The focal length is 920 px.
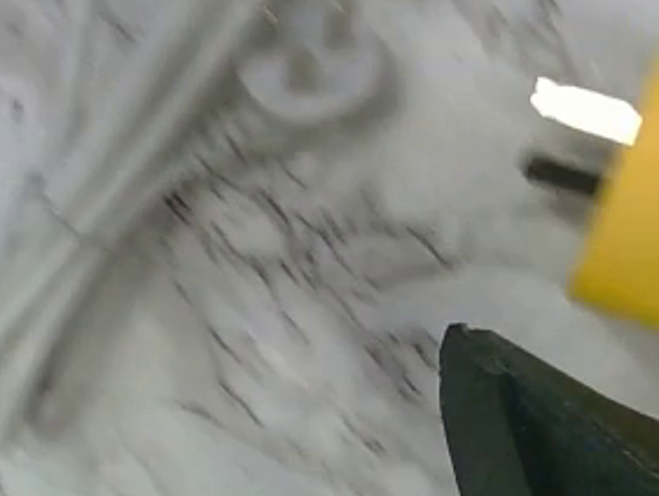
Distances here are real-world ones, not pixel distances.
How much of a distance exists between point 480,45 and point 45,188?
0.13 metres

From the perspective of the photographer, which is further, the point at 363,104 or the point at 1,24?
the point at 1,24

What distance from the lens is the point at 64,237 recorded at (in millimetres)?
269

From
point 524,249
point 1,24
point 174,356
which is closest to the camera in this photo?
point 524,249

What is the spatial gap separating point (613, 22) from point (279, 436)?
13.3 centimetres

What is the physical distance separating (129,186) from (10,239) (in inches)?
2.62

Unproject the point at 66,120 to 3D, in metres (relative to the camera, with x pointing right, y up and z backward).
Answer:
(-0.080, 0.039, -0.271)

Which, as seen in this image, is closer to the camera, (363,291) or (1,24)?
(363,291)

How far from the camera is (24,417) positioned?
0.893 feet

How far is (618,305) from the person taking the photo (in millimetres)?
167

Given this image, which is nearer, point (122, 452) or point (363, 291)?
point (363, 291)

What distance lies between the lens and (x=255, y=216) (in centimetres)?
25.1

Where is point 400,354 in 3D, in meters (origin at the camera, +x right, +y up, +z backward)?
(0.017, -0.027, -0.238)

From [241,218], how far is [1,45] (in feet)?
0.33

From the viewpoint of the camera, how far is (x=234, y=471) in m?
0.25

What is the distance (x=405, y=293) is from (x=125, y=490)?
0.10 meters

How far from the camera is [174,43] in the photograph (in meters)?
0.26

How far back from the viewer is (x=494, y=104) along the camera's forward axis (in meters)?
0.23

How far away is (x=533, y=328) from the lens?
228 mm

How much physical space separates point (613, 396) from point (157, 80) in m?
0.15

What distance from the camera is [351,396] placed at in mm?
241

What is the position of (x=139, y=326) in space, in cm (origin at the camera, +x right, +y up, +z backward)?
(-5.5, -2.3, -26.1)

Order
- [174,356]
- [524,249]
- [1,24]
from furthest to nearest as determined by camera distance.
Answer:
[1,24] → [174,356] → [524,249]
